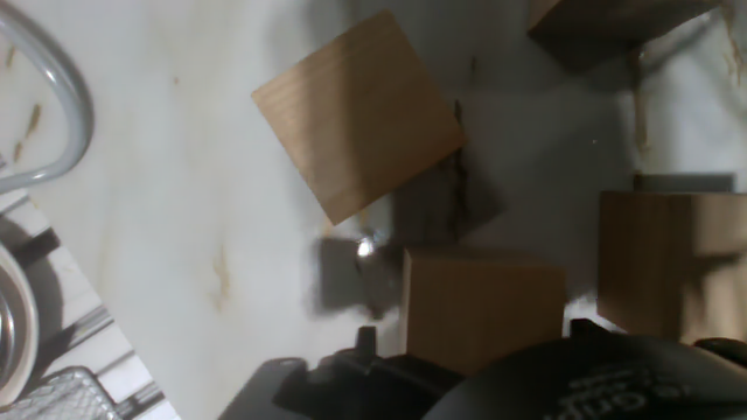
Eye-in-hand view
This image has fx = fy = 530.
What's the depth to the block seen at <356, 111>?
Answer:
~19.4 cm
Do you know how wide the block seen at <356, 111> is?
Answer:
~5.9 cm
